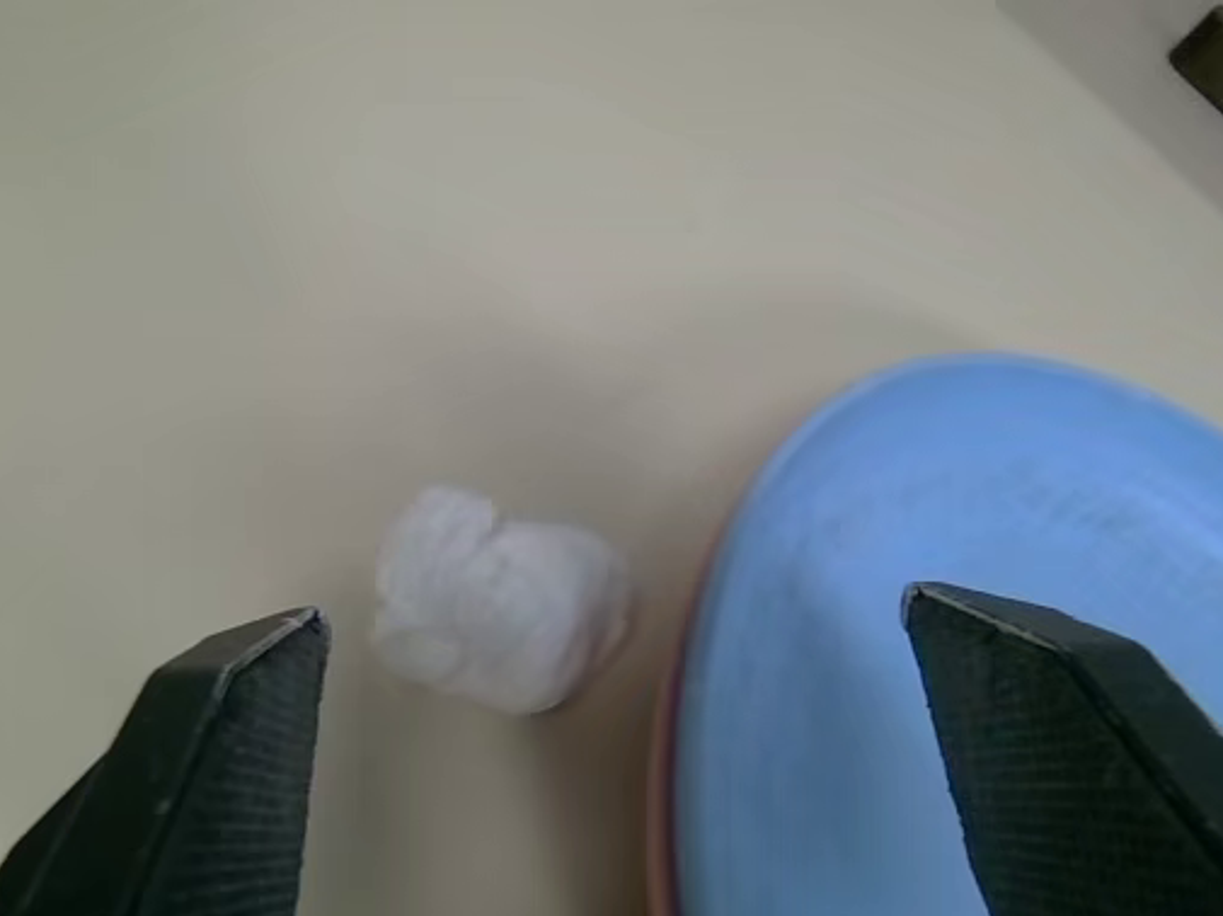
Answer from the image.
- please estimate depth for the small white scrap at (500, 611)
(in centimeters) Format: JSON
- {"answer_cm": 14.0}
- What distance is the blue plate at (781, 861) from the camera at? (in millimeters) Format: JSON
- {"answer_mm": 130}
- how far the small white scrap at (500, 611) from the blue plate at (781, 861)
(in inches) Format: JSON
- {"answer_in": 2.0}
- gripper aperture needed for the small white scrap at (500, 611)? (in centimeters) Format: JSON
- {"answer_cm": 2.8}
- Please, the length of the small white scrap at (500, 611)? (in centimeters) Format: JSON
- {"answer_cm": 4.0}
